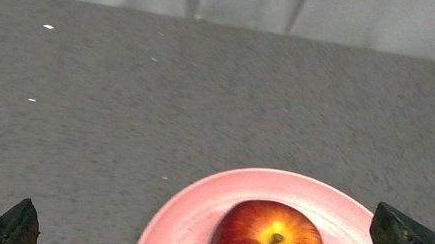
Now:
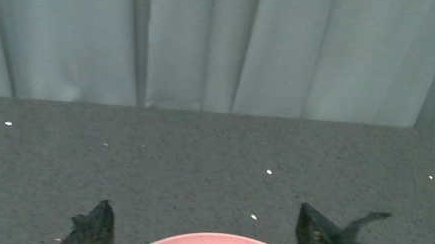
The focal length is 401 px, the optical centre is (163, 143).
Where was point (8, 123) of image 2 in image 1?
[48, 26]
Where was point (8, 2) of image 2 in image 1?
out of view
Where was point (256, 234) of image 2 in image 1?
[311, 171]
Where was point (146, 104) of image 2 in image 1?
[196, 16]
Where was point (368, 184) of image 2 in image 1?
[428, 128]
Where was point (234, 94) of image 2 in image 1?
[295, 14]
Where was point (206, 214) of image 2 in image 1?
[261, 146]
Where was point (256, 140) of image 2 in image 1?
[313, 68]
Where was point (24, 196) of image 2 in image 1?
[72, 110]
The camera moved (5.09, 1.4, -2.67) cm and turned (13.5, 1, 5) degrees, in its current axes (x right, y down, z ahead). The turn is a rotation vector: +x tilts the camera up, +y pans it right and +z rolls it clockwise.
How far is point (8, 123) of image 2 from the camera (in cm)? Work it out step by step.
Same point in image 1: (48, 26)
Lens distortion: small
Corrected for the turn = (48, 26) rotated by (-13.5, -1, -5) degrees = (39, 133)
Parallax in x = 39 - 8 = 31 px
Pixels from centre = 39 - 163 = -124 px
Depth = (focal length × move right - pixels from centre × move ahead) / parallax = (401 × 5.09 - (-124) × (-2.67)) / 31 = (2041.09 - 331.08) / 31 = 1710.01 / 31 = 55.2 cm
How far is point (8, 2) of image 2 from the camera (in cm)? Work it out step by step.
Same point in image 1: out of view, so can't triangulate
Estimated depth ≈ 53.1 cm
